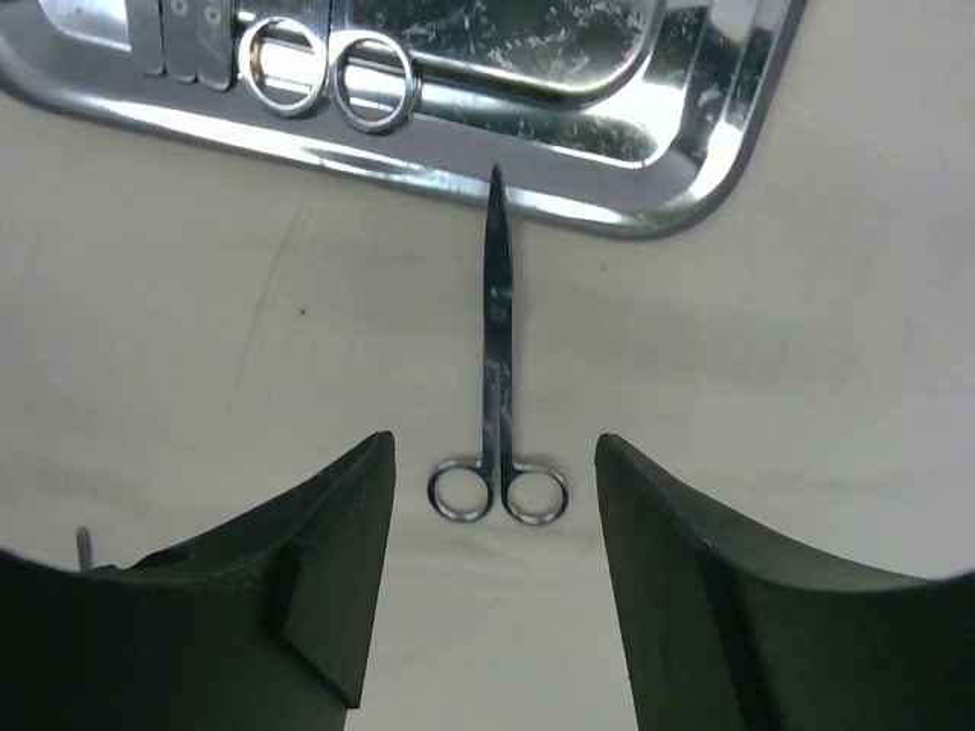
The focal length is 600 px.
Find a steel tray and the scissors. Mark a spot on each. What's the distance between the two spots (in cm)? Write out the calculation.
Steel tray: pixel (617, 110), depth ≈ 18.7 cm
Scissors: pixel (498, 277), depth ≈ 20.6 cm
Difference across the image ≈ 6.2 cm
Depth difference = 20.6 - 18.7 = 1.9 cm
Straight-line distance = √(difference across the image² + depth difference²) = √(6.2² + 1.9²) = 6.5 cm
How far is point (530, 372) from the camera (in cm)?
21.8
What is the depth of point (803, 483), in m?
0.232
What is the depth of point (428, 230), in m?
0.202
